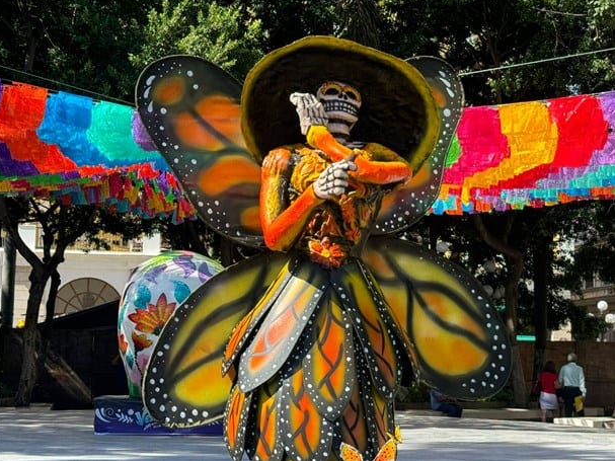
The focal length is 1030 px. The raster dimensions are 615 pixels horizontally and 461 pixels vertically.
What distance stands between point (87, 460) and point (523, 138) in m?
5.31

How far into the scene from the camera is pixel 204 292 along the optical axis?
170 inches

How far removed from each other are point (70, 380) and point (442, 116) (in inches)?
664

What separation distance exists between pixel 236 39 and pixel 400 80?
11.8 metres

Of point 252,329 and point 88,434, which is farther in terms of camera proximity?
point 88,434

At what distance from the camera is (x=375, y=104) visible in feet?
13.8

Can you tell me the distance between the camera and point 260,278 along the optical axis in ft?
14.2

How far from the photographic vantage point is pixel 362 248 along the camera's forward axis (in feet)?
13.5

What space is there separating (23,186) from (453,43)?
10.8 meters

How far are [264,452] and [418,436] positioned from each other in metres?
9.23

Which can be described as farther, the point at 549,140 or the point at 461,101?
the point at 549,140

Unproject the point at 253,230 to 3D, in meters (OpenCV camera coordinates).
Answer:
(-0.22, 0.00, 4.29)

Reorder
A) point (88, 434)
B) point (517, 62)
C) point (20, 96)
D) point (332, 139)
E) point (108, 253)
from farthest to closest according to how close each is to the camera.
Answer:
point (108, 253)
point (517, 62)
point (88, 434)
point (20, 96)
point (332, 139)

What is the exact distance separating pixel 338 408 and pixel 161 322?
7.04 metres

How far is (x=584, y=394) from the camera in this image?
19.4 metres

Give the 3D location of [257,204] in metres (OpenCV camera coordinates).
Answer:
(-0.21, -0.11, 4.32)

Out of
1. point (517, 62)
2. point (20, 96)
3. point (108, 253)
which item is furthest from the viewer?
point (108, 253)

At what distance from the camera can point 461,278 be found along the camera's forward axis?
4384 mm

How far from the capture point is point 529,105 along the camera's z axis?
10.5 metres

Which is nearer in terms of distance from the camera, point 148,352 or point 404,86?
point 404,86

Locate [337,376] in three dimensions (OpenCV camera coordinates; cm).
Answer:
(11, 53, 376)

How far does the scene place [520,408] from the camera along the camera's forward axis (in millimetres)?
20414

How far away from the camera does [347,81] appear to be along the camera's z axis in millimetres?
4109
